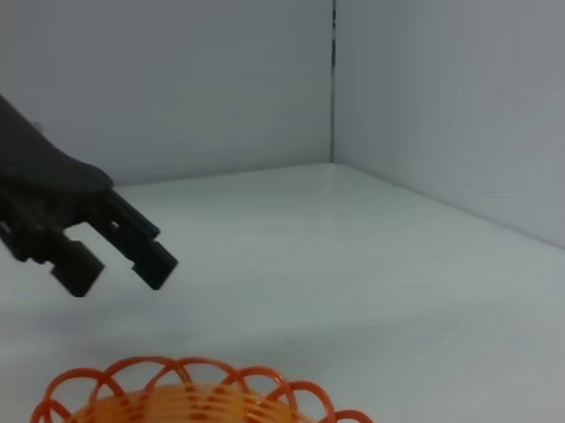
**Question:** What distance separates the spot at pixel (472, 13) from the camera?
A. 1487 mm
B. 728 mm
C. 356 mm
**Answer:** B

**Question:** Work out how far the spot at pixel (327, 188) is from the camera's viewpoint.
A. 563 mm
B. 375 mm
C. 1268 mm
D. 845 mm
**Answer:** D

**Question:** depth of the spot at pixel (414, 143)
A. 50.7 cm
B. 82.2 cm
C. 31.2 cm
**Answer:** B

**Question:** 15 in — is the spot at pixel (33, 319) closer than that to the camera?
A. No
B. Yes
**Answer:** A

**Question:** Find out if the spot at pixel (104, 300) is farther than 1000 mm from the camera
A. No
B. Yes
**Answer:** A

